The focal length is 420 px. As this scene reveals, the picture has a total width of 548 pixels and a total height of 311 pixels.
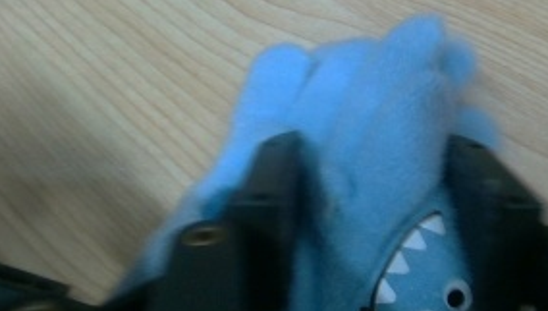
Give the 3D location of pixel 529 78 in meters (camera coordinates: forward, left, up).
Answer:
(0.114, -0.075, 0.023)

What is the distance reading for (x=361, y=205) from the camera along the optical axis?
0.247 feet

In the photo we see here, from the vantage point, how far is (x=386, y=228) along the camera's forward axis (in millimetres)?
73

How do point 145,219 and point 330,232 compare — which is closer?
point 330,232

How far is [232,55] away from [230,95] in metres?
0.02

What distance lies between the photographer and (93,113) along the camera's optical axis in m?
0.15

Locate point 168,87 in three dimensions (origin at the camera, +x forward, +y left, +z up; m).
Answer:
(0.147, 0.035, 0.023)

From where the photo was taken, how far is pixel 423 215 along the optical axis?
0.07 meters

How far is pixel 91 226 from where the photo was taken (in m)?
0.13

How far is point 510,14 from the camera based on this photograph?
124 millimetres

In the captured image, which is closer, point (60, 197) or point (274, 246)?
point (274, 246)

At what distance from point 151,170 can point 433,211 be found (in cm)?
8.9

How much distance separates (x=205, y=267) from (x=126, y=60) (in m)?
0.12

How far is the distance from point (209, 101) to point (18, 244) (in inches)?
2.80

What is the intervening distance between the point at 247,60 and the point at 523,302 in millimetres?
108

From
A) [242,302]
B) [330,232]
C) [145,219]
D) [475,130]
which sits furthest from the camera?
[145,219]

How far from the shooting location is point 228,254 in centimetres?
6.4

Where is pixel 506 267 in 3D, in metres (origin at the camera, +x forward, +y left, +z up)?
(0.066, -0.039, -0.019)

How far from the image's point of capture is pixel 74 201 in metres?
0.14

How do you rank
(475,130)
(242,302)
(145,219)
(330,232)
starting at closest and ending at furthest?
(242,302), (330,232), (475,130), (145,219)

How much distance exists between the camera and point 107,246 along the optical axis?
12.8 cm
